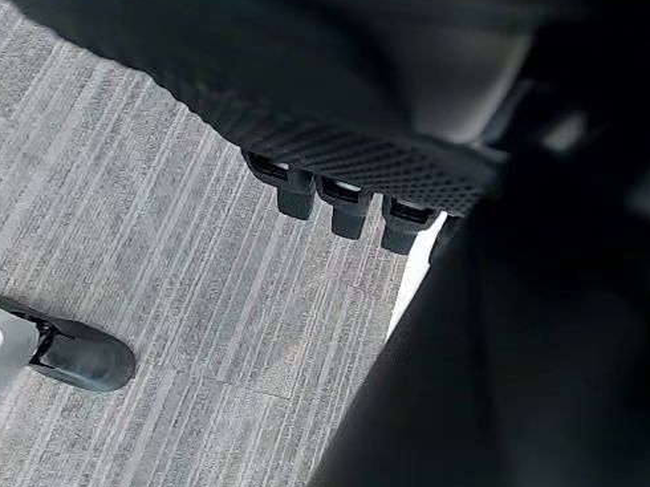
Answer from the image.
Point (159, 97) and point (150, 68) differ in depth, and the closer of them is point (150, 68).
Point (52, 40) has a depth from the camera of 593 millimetres.
Comparing point (292, 386) and point (511, 25), the smaller distance from the camera belongs to point (511, 25).
The camera sees point (279, 398) at a depth of 669 millimetres.
From the viewpoint of this photo, point (161, 191) is 622 millimetres away.
Point (159, 97) and point (52, 40) are 159 millimetres apart.
